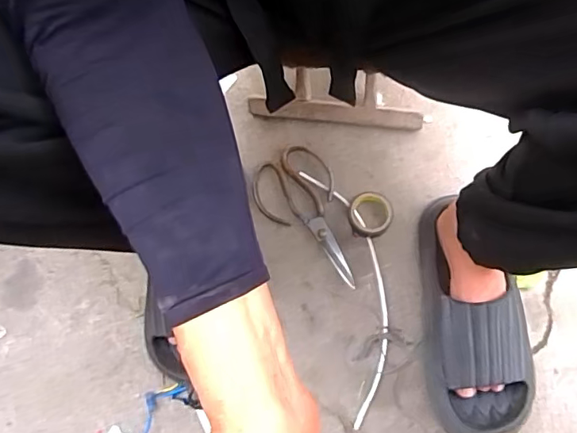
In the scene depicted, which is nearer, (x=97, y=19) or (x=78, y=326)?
(x=97, y=19)

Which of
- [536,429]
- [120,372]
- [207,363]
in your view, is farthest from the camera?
[120,372]

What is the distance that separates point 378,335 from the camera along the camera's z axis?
62.6 cm

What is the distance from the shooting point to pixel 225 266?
11.55 inches

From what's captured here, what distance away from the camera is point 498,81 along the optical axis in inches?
14.65

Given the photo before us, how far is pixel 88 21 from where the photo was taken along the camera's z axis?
28.2cm

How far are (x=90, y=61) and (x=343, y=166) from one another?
0.451 meters

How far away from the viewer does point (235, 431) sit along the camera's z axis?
0.889 ft

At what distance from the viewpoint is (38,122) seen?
0.316 m

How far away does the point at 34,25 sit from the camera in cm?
28.2

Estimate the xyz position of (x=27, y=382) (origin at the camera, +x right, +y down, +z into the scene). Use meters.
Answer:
(-0.316, 0.209, 0.695)

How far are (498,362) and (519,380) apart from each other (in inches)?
1.25

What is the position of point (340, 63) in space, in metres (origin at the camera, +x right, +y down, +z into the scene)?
(0.052, -0.140, 0.460)

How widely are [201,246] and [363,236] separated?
39.7 cm

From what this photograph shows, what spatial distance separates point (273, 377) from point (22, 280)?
55.8 centimetres

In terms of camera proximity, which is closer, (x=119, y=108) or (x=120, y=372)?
(x=119, y=108)

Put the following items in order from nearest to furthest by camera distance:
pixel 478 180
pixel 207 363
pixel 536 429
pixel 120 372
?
pixel 207 363 → pixel 478 180 → pixel 536 429 → pixel 120 372

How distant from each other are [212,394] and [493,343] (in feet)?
1.193

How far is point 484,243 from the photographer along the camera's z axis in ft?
1.494

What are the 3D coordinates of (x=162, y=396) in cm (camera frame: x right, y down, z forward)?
(-14.9, 22.4, 66.3)

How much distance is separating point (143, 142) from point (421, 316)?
0.449 m

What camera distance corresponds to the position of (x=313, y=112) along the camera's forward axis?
70.0 centimetres

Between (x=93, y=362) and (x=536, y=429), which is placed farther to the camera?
(x=93, y=362)
